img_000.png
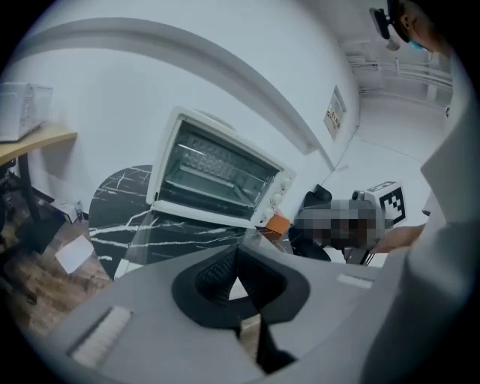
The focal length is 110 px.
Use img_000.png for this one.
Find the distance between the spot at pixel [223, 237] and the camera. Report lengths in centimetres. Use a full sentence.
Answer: The z-distance from the camera to the spot at pixel [223, 237] is 31.5cm.
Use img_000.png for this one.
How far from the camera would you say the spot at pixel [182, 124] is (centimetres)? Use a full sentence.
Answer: Judging by eye, the spot at pixel [182, 124] is 21.7cm from the camera.
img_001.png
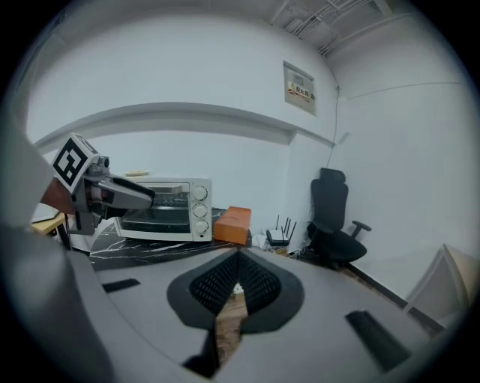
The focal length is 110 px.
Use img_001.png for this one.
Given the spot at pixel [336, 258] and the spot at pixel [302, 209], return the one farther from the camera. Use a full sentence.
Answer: Of the spot at pixel [336, 258] and the spot at pixel [302, 209], the one sitting further away is the spot at pixel [302, 209].
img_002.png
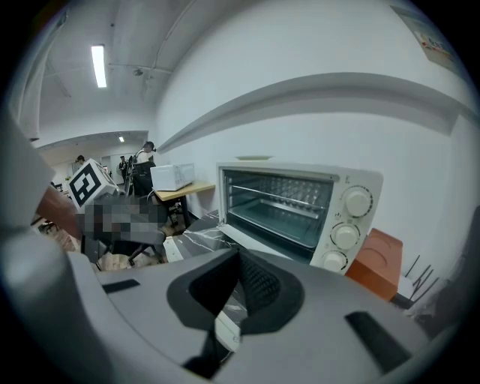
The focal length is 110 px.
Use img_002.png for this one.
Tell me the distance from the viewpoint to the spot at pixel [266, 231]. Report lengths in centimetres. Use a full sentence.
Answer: The spot at pixel [266, 231] lies at roughly 30.0cm from the camera.
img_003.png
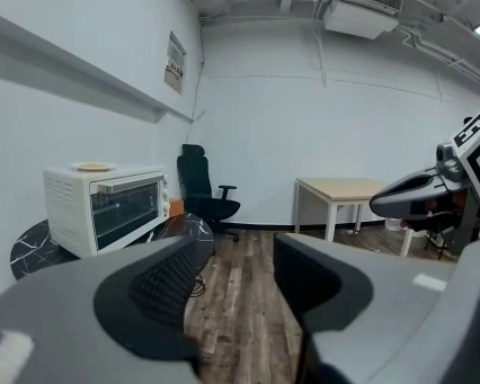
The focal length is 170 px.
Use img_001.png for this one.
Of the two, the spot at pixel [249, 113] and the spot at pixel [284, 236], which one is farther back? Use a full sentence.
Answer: When the spot at pixel [249, 113] and the spot at pixel [284, 236] are compared by camera distance, the farther is the spot at pixel [284, 236].
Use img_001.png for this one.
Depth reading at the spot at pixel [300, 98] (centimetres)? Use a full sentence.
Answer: The camera's distance to the spot at pixel [300, 98] comes out to 87.1cm.
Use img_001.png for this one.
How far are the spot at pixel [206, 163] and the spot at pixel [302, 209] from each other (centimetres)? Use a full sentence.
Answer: The segment joining the spot at pixel [206, 163] and the spot at pixel [302, 209] has a length of 109.9cm.
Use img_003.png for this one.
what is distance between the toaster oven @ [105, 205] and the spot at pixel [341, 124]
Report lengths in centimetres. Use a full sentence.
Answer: The toaster oven @ [105, 205] and the spot at pixel [341, 124] are 255.0cm apart.
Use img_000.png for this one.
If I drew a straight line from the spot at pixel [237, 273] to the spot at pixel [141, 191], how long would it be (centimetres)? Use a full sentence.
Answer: The vector from the spot at pixel [237, 273] to the spot at pixel [141, 191] has a length of 38.7cm.
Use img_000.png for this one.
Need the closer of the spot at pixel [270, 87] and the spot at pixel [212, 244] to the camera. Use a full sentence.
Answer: The spot at pixel [270, 87] and the spot at pixel [212, 244] differ in depth, and the closer of them is the spot at pixel [212, 244].
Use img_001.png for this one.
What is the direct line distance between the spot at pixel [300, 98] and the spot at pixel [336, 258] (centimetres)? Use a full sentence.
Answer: The distance of the spot at pixel [300, 98] from the spot at pixel [336, 258] is about 150.6cm.
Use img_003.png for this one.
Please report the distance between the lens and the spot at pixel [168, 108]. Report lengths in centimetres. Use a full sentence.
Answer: The camera is separated from the spot at pixel [168, 108] by 138.7cm.
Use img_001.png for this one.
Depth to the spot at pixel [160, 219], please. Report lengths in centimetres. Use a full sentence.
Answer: The spot at pixel [160, 219] appears at a camera distance of 37.4cm.
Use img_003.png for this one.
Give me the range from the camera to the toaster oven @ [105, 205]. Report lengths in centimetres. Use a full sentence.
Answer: The toaster oven @ [105, 205] has a depth from the camera of 41.7cm.
